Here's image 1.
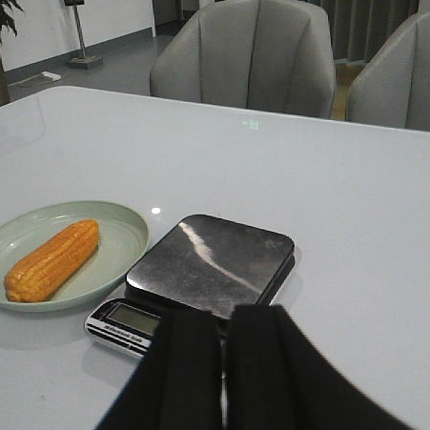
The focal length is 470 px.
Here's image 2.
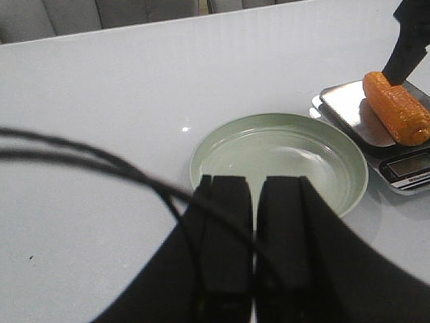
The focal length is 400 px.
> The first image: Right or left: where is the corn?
left
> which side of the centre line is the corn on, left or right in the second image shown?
right
